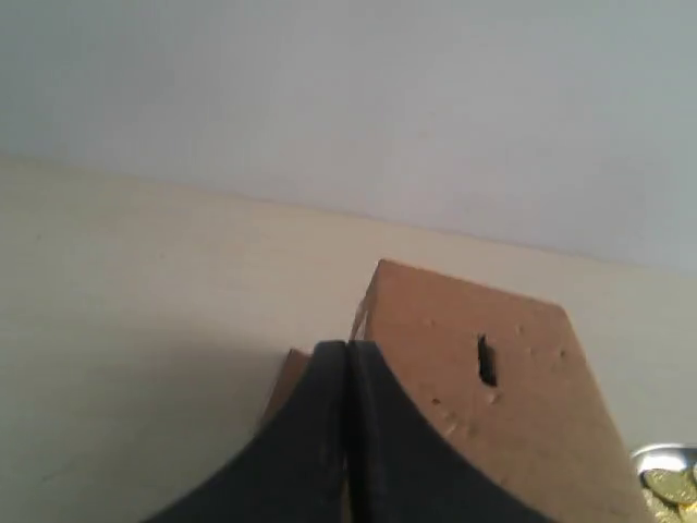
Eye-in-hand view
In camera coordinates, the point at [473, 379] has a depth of 27.8 centimetres.
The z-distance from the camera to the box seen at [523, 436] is 24.8 centimetres.
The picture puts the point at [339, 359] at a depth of 10.4 centimetres.
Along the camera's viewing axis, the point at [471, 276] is 61.4 centimetres out.
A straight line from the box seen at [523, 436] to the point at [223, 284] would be 32.0 centimetres long.
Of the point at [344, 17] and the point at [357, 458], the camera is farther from the point at [344, 17].
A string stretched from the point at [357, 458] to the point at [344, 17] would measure 56.2 centimetres.
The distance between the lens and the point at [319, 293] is 51.7 centimetres.
